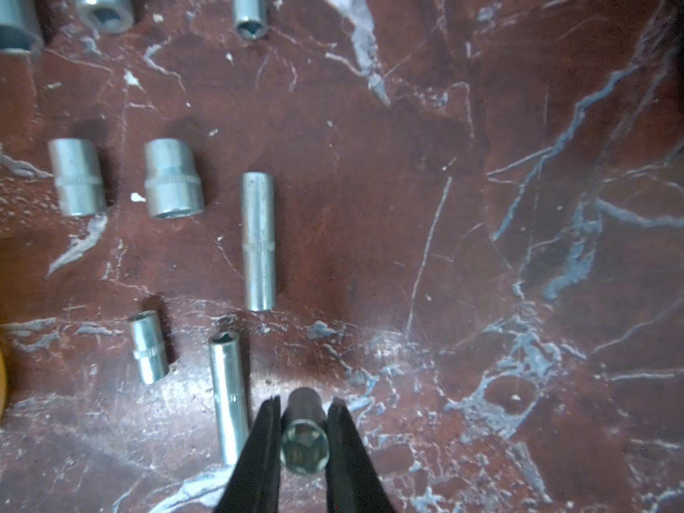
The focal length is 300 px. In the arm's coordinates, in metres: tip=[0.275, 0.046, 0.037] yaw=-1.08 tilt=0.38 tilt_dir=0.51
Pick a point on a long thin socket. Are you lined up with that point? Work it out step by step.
Long thin socket: at (228, 397)
Where the gripper would land: (303, 371)
Offset right in the image ≈ -0.029 m
Offset up in the image ≈ -0.005 m
Image right, in the arm's axes = (cos(yaw), sin(yaw)) = (cos(-1.08), sin(-1.08)) = (0.471, -0.882)
Image up, in the arm's axes = (-sin(yaw), cos(yaw)) = (0.882, 0.471)
Move = offset right × image right + offset up × image up = -0.029 × (0.471, -0.882) + (-0.005) × (0.882, 0.471) = (-0.018, 0.023) m
Target = tip + move = (0.275, 0.046) + (-0.018, 0.023) = (0.257, 0.069) m
Length of the move = √((-0.018)² + 0.023²) = 0.029 m
Lined up (within 0.02 m)? 0.029 ≥ 0.02, so no
